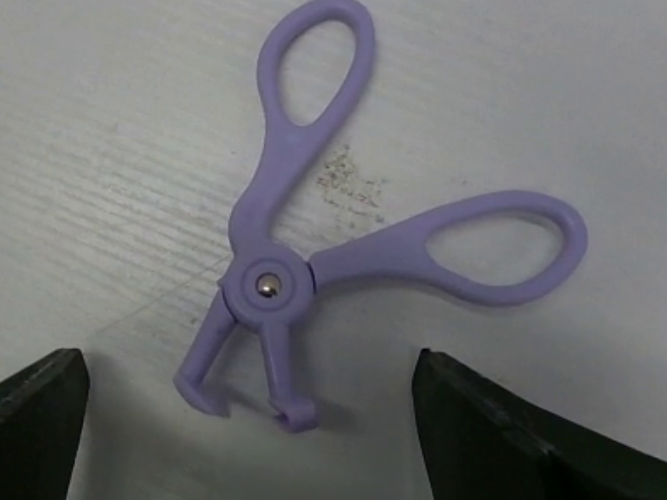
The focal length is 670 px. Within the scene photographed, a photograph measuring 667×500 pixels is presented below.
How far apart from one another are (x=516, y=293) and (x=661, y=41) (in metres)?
0.067

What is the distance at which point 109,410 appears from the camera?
14.8 centimetres

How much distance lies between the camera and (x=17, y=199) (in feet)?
0.499

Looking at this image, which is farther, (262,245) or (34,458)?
(262,245)

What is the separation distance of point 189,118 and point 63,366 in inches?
2.55

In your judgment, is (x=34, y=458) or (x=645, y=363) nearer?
(x=34, y=458)

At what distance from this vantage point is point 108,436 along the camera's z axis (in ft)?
0.485

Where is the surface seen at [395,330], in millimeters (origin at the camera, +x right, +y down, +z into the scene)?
(14, 18, 154)

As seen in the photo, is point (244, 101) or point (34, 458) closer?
point (34, 458)

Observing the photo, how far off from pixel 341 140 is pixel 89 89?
6.1cm

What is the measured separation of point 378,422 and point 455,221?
1.90 inches

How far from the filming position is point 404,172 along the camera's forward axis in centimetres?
15.8

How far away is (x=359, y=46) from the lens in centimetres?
15.8

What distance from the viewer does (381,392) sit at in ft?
0.500

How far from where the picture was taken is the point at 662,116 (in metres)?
0.162

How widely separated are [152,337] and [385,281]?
55 millimetres

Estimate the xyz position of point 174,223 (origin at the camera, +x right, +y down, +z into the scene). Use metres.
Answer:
(-0.037, -0.006, 0.154)

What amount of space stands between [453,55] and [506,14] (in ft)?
0.051

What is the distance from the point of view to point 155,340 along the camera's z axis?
0.151 m

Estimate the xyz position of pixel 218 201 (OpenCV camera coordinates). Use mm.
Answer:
(-27, -11, 155)

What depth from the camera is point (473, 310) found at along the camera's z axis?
0.155 meters
